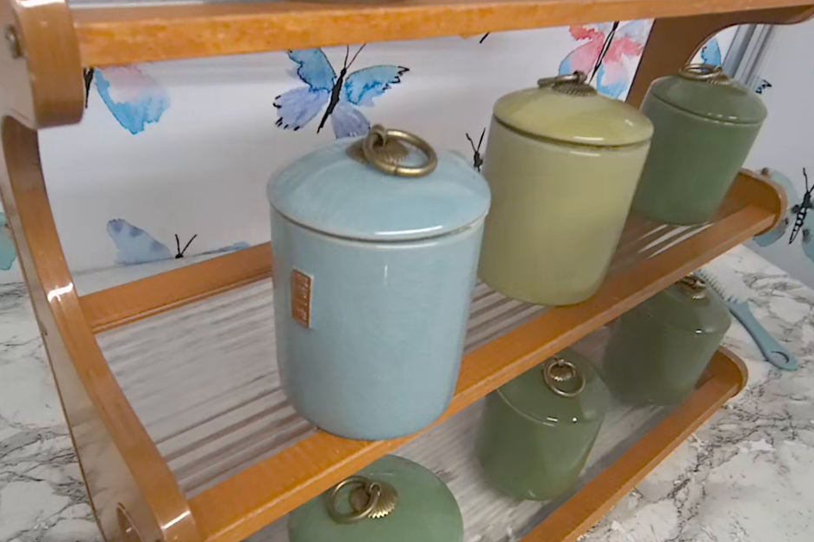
Checking the blue-grey canister at (374, 213) against the sage canister at (380, 532), the one with less depth is the blue-grey canister.
The object referred to as the blue-grey canister at (374, 213) is roughly eleven centimetres long.
Measured across, the blue-grey canister at (374, 213) comes to seven centimetres.
